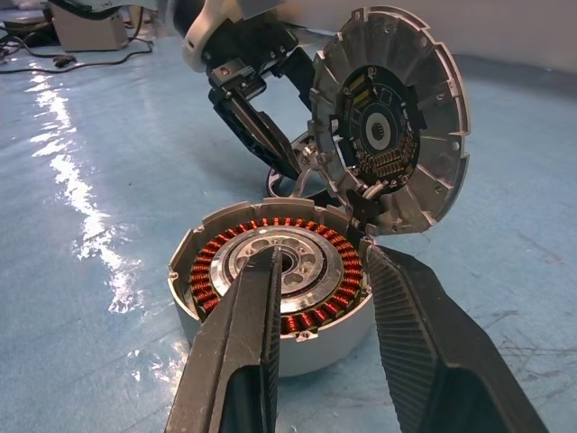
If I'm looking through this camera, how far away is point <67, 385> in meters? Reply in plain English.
Estimated at 0.15 meters.
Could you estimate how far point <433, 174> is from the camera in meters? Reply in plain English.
Roughly 0.12 meters from the viewpoint.
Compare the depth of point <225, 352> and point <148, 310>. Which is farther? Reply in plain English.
Point <148, 310>, it's more distant.
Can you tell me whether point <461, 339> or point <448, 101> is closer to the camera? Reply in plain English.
Point <461, 339>.
